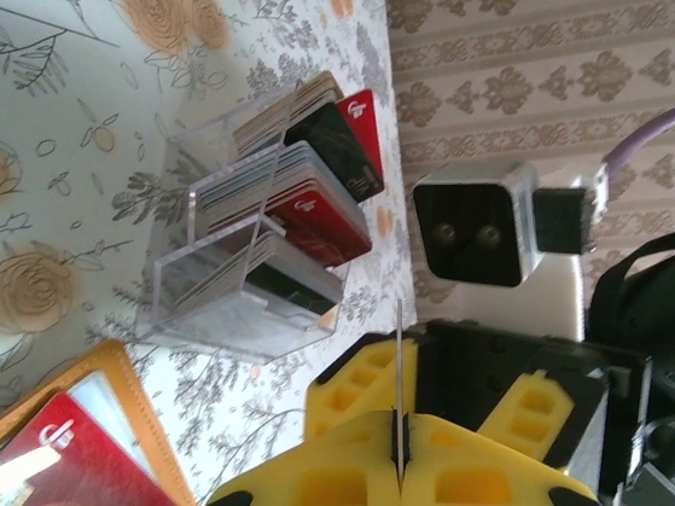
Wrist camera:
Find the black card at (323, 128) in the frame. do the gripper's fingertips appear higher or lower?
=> Lower.
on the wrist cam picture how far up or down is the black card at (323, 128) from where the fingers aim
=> Up by 3.4 cm.
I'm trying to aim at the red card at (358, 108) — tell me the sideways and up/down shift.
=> Left by 1.8 cm, up by 4.2 cm.
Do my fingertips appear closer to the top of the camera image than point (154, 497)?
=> Yes.
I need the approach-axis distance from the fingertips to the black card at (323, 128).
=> 15.1 cm.
